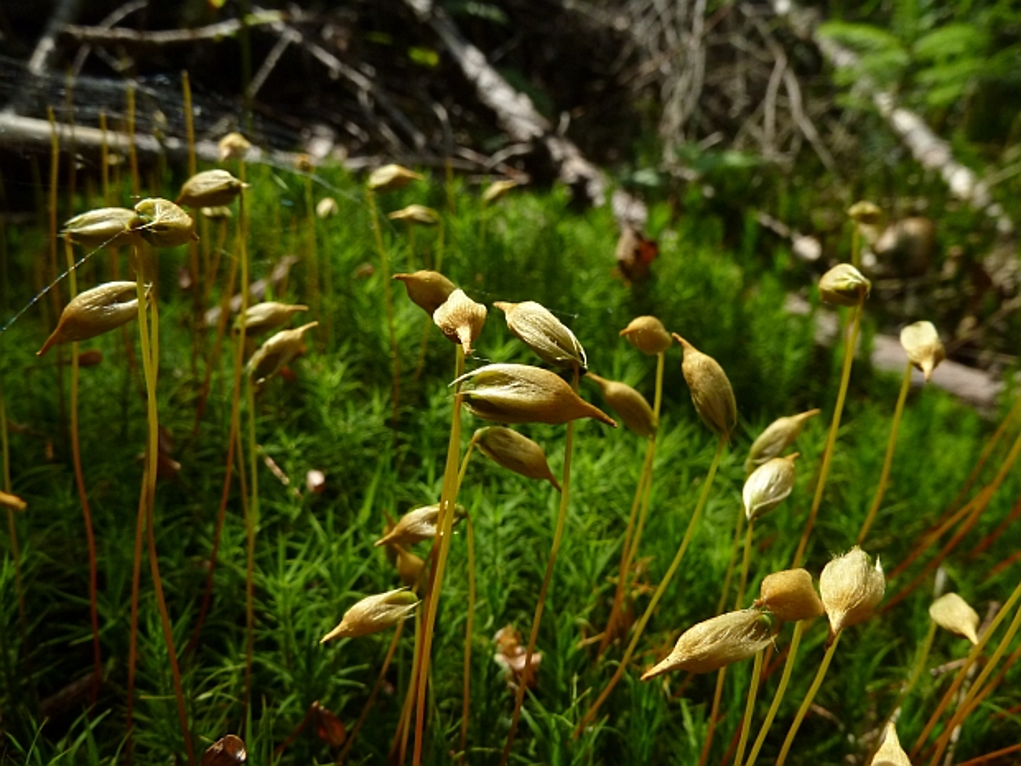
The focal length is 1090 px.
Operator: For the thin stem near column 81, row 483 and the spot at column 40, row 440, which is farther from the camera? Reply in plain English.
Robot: It would be the spot at column 40, row 440.
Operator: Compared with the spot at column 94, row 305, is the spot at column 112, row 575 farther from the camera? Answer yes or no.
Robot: yes
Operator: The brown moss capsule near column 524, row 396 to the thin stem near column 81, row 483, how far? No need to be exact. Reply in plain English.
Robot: Roughly 4 cm.
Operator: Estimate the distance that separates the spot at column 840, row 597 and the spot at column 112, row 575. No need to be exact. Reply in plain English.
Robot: Looks like 6 cm.
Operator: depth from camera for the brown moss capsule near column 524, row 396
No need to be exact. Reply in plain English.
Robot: The brown moss capsule near column 524, row 396 sits about 6 cm away.
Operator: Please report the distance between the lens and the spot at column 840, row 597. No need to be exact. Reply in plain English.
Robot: It's 6 cm away.
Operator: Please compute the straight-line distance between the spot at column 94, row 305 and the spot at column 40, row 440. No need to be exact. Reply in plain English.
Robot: I get 4 cm.
